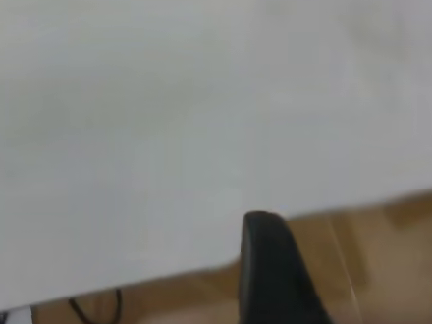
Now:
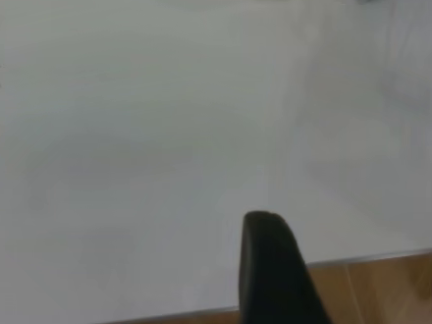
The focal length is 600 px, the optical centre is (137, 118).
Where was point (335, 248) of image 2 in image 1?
[312, 197]
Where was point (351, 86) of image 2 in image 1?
[322, 29]
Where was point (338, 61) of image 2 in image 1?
[306, 3]
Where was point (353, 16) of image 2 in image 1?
out of view
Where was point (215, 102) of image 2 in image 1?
[183, 56]
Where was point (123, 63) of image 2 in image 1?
[83, 21]
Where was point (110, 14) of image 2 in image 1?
out of view
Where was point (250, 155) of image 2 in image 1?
[222, 109]
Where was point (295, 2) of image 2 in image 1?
out of view
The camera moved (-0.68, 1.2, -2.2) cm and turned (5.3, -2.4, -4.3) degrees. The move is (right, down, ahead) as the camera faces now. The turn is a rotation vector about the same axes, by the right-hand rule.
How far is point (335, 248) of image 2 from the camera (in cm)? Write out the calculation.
In image 1: (312, 197)
Lens distortion: small
Without the rotation = (312, 197) rotated by (-5.3, 2.4, 4.3) degrees = (334, 270)
Disparity in y = 270 − 248 = 22 px
Pixels from centre = 270 − 118 = 152 px
Depth = (focal length × move down − pixels from centre × move ahead) / disparity = (600 × 1.2 − 152 × (-2.2)) / 22 = (720 − (-334.4)) / 22 = 1054.4 / 22 = 47.9 cm
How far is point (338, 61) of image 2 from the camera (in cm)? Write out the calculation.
In image 1: (306, 3)
Lens distortion: small
Without the rotation = (306, 3) rotated by (-5.3, 2.4, 4.3) degrees = (337, 72)
Disparity in y = 72 − 61 = 11 px
Pixels from centre = 72 − 118 = -46 px
Depth = (focal length × move down − pixels from centre × move ahead) / disparity = (600 × 1.2 − (-46) × (-2.2)) / 11 = (720 − 101.2) / 11 = 618.8 / 11 = 56.3 cm
